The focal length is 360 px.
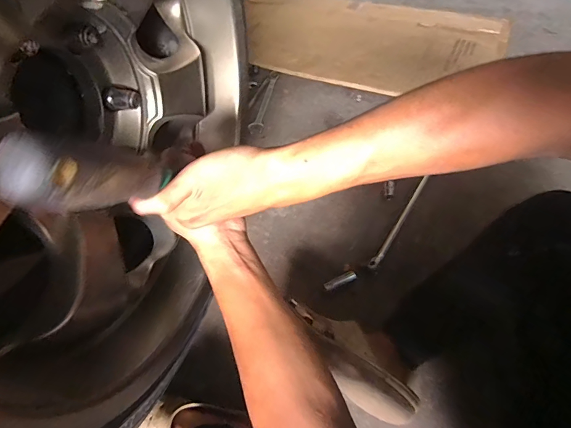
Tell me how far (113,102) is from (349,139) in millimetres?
267

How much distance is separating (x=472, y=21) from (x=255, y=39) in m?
0.797

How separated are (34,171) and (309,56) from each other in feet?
3.998

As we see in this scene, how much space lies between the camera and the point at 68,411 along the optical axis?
9.90 inches

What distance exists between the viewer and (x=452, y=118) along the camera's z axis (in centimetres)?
24.0

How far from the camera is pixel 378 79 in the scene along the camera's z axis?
1122 millimetres

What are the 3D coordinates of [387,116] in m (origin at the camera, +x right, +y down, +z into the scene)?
(0.071, -0.068, 0.255)

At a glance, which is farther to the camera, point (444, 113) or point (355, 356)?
point (355, 356)

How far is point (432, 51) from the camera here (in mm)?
1221

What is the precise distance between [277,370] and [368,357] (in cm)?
31.9

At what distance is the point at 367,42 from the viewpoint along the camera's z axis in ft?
4.243

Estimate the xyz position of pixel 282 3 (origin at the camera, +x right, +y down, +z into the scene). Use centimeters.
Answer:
(-1.2, -91.9, 159.2)

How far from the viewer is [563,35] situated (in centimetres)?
129.2

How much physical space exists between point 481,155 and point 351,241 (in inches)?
23.13

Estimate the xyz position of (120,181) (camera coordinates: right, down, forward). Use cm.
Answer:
(-8.9, -1.8, 19.7)

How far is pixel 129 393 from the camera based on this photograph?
32.5cm

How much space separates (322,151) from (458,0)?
172.8 centimetres

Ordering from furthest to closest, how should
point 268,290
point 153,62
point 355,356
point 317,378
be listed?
point 355,356 → point 153,62 → point 268,290 → point 317,378

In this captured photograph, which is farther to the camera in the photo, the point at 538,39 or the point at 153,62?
the point at 538,39

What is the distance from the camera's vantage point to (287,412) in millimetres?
263

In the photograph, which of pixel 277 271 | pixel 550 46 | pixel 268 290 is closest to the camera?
pixel 268 290

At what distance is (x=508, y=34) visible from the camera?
1256mm

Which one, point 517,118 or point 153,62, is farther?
point 153,62
